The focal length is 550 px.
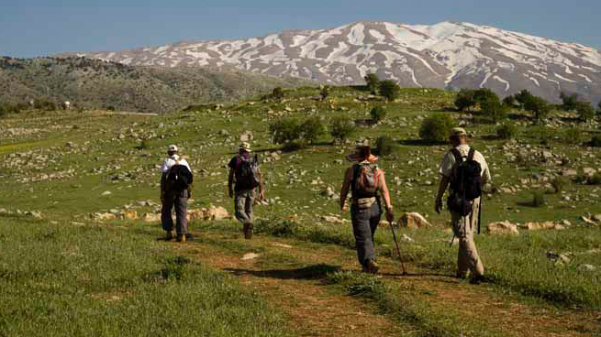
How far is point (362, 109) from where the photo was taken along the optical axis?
5216 centimetres

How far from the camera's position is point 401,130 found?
42.9 m

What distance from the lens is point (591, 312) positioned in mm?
6770

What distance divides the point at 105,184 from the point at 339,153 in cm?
1503

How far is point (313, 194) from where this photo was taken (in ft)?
94.1

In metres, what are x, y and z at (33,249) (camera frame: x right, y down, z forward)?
(-4.72, 1.43, 9.74)

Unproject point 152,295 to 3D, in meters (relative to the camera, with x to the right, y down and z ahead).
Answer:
(-1.86, 1.60, 6.94)

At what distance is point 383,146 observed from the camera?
117 feet

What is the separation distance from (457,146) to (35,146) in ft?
168

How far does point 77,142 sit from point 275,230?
41532 mm

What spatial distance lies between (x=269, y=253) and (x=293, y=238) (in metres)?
2.20

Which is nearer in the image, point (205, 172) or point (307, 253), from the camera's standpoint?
point (307, 253)

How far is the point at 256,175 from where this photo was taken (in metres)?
13.1

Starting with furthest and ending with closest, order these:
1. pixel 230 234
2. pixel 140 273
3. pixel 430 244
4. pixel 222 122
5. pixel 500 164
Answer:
pixel 222 122
pixel 500 164
pixel 230 234
pixel 430 244
pixel 140 273

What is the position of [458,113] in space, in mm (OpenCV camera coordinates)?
(14277, -5022, 50296)

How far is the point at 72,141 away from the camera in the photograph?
52107 mm

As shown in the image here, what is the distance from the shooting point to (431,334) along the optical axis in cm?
587

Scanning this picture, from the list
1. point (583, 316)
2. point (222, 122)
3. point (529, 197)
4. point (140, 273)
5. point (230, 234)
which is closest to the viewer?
point (583, 316)

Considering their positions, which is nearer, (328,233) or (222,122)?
(328,233)

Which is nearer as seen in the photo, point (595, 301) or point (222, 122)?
point (595, 301)

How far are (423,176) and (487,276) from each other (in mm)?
23398

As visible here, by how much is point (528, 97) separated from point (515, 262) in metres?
47.7

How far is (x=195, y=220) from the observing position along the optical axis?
55.1ft
